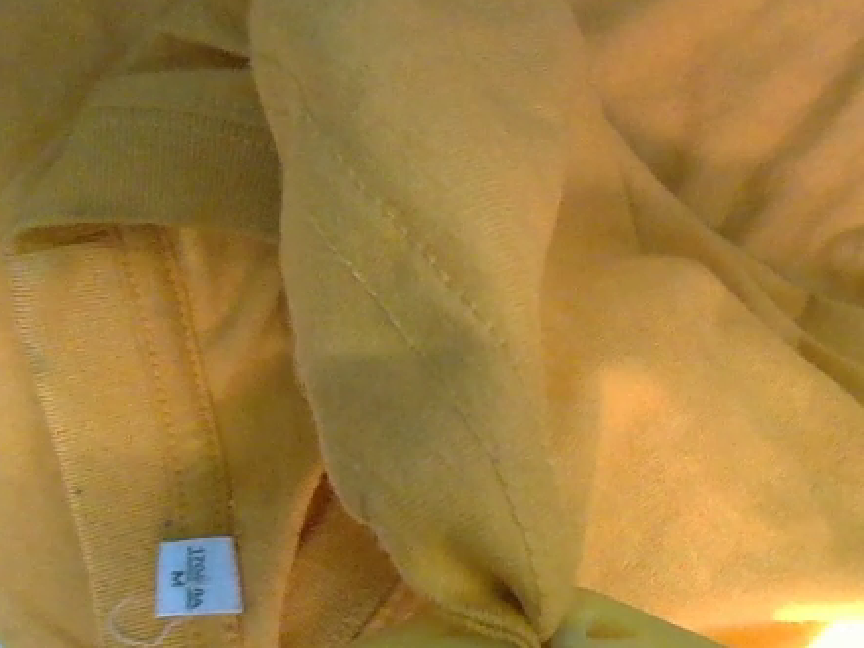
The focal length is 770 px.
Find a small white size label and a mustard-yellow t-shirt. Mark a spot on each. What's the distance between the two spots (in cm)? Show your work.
Small white size label: pixel (197, 574), depth ≈ 16.6 cm
Mustard-yellow t-shirt: pixel (802, 172), depth ≈ 21.8 cm
Difference across the image ≈ 18.0 cm
Depth difference = 21.8 - 16.6 = 5.2 cm
Total distance = sqrt(difference across the image^2 + depth difference^2) = sqrt(18.0^2 + 5.2^2) = 18.7 cm
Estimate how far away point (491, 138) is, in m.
0.12
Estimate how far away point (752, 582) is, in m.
0.17
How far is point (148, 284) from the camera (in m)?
0.17
